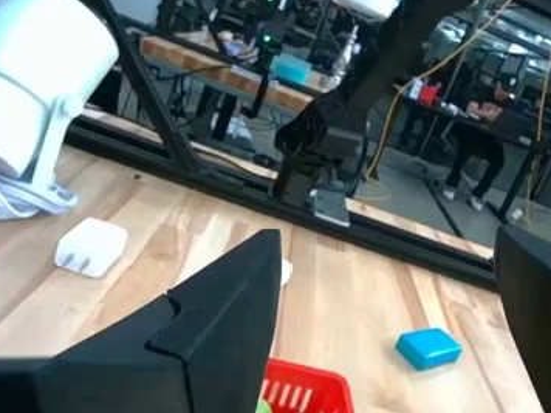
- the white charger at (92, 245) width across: 4 centimeters
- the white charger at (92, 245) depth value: 40 centimeters
